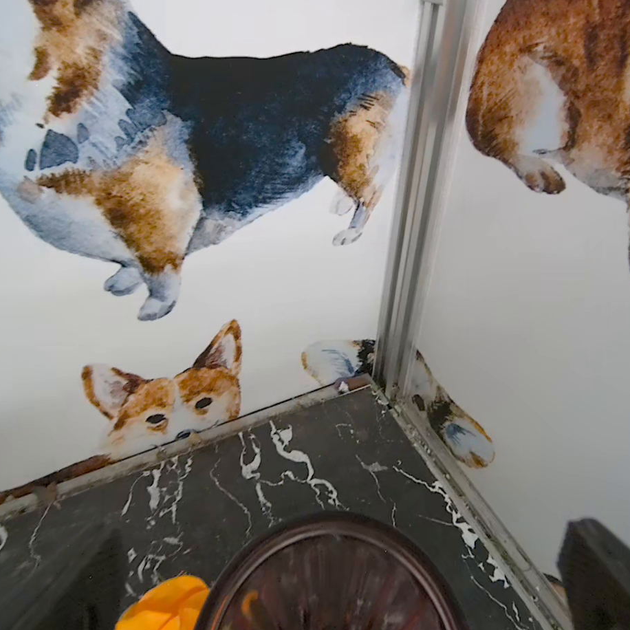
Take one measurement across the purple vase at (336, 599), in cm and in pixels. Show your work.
Actual size ≈ 9.2 cm
Endpoints: (207, 599), (456, 599)
Size in pixels = 456 - 207 = 249 px
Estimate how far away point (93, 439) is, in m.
0.45
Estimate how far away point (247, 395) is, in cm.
51.1
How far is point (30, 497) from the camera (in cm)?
41.9
